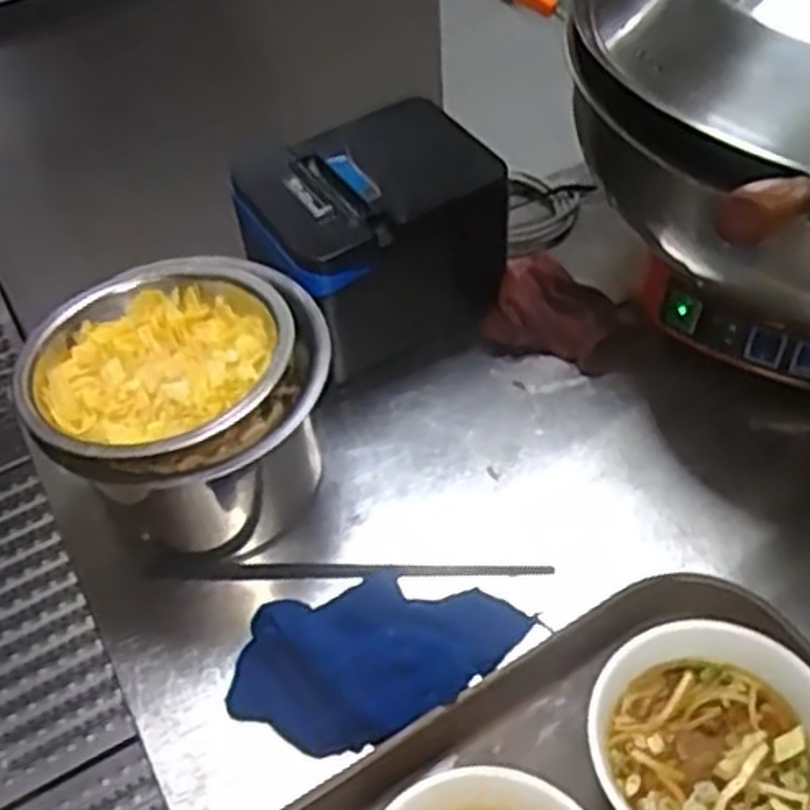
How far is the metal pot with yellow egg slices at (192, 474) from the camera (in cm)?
66.5
